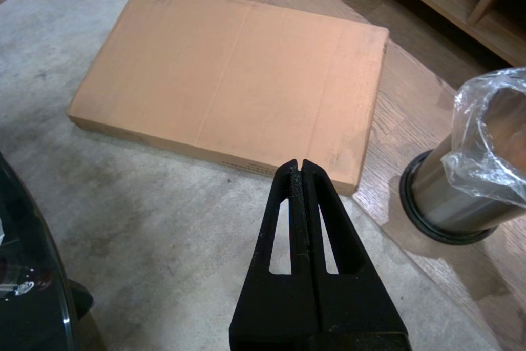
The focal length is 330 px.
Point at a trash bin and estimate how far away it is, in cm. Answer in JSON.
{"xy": [454, 176], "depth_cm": 50.0}
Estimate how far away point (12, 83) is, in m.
0.923
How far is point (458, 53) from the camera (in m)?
0.931
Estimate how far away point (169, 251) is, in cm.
74.5
